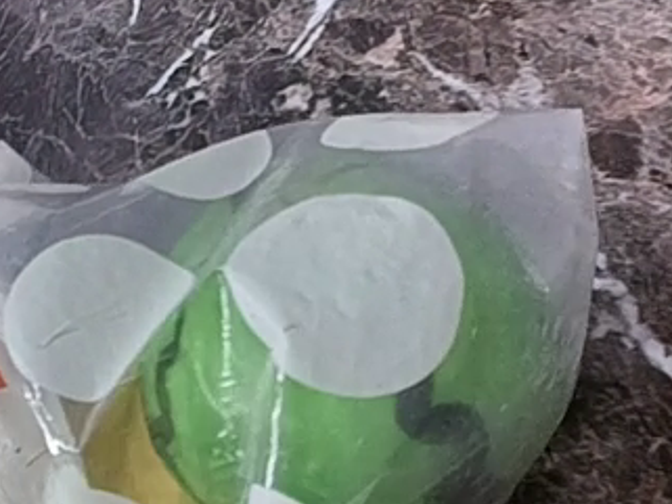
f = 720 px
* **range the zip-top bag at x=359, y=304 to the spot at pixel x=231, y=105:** 17.6 centimeters
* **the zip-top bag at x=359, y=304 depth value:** 9.6 centimeters
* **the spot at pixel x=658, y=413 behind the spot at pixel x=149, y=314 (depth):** 4.0 centimeters
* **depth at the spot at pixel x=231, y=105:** 25.6 centimeters
